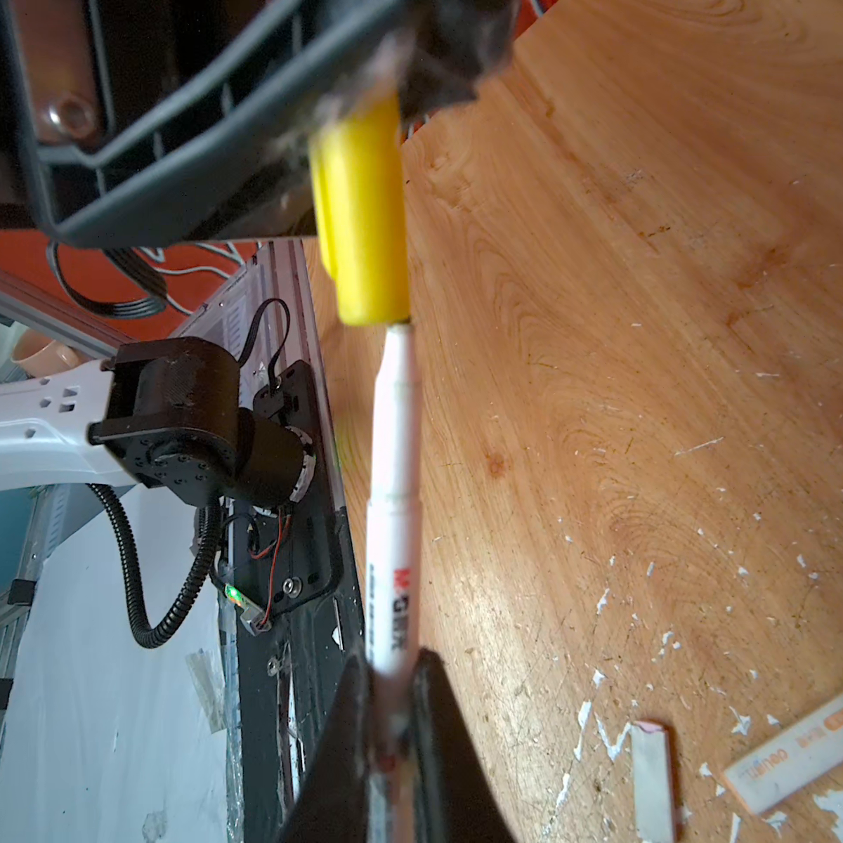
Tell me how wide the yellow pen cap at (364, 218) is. 1.2 centimeters.
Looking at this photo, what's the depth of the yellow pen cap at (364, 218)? 6.4 centimeters.
